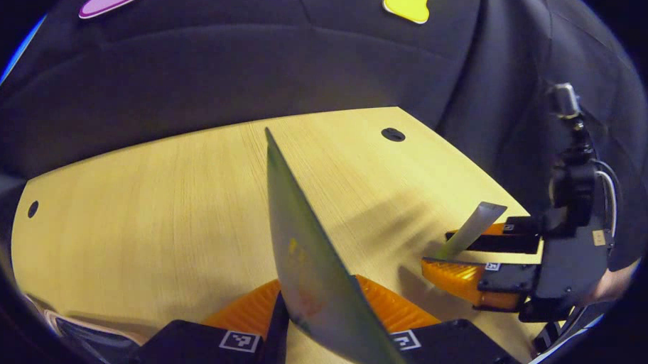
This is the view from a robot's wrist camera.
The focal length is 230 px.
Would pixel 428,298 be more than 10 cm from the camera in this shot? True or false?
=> true
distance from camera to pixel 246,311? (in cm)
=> 9.1 cm
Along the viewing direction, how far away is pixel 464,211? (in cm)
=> 36.6 cm
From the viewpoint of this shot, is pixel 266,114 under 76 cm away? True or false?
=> true
